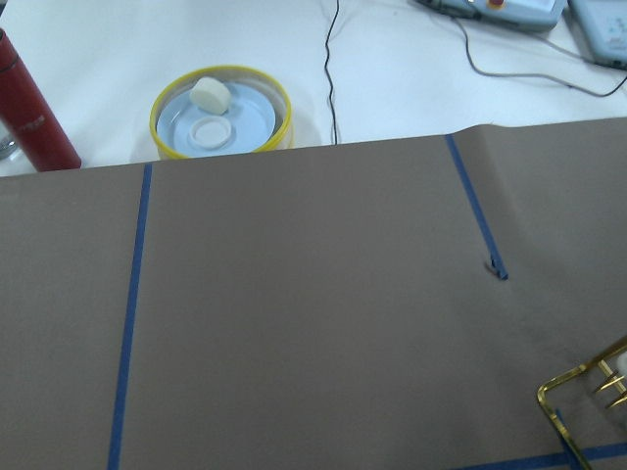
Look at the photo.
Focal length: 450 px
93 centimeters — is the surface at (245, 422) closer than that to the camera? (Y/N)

Y

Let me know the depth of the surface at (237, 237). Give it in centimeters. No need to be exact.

It's roughly 53 centimeters from the lens.

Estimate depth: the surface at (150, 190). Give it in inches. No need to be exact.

I'd estimate 22 inches.

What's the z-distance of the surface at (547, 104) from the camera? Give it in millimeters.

Somewhere near 816 millimeters.

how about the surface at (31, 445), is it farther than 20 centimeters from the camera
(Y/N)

Y

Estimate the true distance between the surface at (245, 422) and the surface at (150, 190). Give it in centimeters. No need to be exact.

About 31 centimeters apart.

